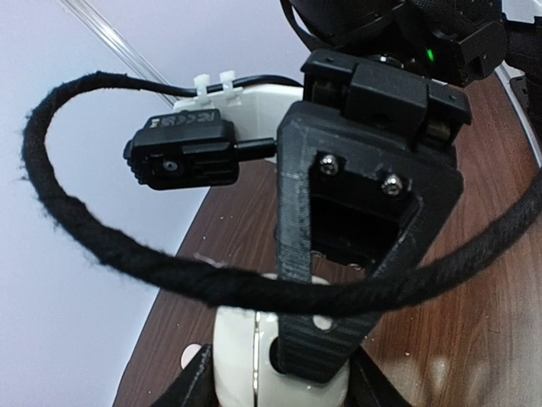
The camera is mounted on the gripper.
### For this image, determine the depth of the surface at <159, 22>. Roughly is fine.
It's 54 centimeters away.

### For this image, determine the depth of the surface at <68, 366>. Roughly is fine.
It's 43 centimeters away.

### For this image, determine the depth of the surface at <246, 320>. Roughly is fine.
It's 8 centimeters away.

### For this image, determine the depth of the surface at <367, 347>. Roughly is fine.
It's 26 centimeters away.

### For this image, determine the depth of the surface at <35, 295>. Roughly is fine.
It's 41 centimeters away.

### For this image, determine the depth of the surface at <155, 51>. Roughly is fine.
It's 62 centimeters away.

